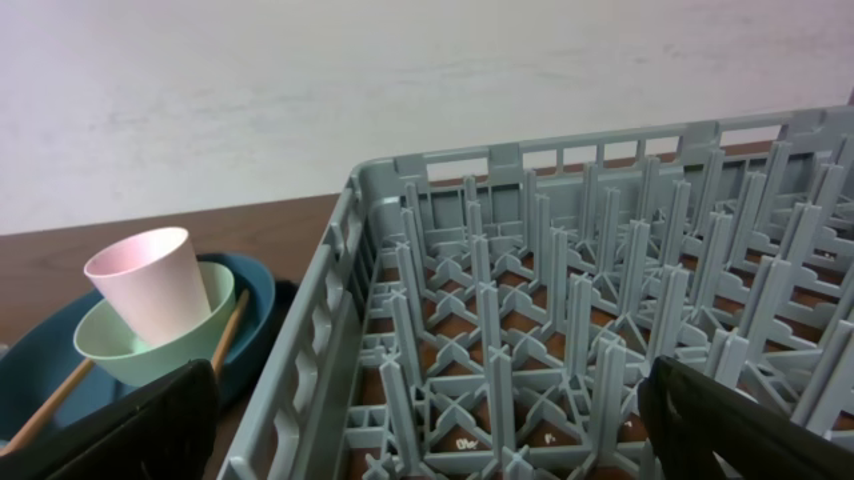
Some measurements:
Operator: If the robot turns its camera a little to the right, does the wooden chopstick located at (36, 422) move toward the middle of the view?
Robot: no
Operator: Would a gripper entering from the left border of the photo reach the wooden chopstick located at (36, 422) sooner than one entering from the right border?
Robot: yes
